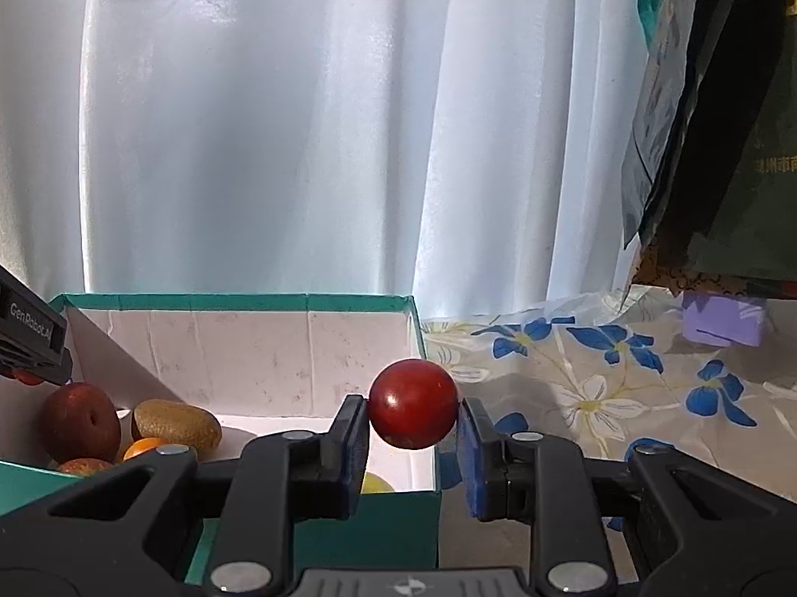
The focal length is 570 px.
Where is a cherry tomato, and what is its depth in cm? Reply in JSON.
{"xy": [413, 395], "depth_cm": 13.0}
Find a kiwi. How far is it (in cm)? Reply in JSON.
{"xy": [166, 419], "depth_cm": 37.2}
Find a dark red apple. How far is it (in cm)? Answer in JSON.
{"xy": [77, 419], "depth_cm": 33.6}
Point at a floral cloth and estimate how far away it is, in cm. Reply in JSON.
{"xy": [601, 371], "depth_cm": 52.2}
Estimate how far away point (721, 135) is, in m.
0.36
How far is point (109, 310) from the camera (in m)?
0.40
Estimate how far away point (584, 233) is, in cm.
60.6
